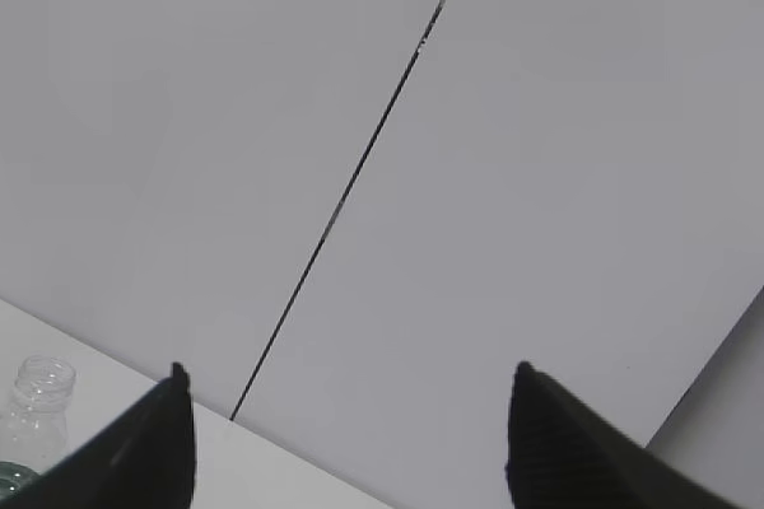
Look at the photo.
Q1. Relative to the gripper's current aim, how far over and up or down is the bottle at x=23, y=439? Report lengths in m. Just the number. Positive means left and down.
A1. 0.18, 0.16

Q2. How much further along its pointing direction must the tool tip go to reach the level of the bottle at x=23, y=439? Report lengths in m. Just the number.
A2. 0.19

